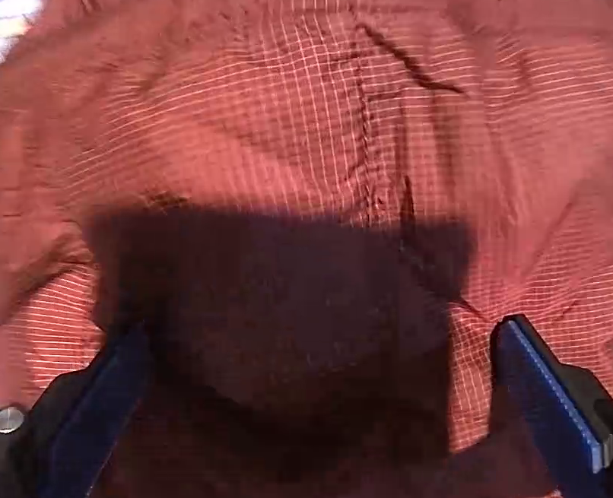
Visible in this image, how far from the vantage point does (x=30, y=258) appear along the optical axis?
125mm

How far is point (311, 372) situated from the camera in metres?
0.121

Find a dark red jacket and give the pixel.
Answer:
(325, 106)

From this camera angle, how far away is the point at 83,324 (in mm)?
124

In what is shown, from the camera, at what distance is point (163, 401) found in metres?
0.123

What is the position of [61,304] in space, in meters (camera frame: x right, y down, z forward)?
(-0.072, 0.018, 0.124)

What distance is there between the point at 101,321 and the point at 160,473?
47mm

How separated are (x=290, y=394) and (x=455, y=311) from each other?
5.0cm

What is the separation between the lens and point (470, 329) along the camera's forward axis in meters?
0.123

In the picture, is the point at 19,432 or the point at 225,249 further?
the point at 225,249

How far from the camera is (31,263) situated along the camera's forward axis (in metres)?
0.125

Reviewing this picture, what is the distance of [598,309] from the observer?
0.125 metres

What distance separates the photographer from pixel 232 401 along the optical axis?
12.3 centimetres

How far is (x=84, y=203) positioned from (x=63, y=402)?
0.204ft

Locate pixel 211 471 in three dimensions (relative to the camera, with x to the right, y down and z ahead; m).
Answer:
(-0.027, 0.064, 0.120)

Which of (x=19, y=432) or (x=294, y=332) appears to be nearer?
(x=19, y=432)

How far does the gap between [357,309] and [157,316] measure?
0.178ft
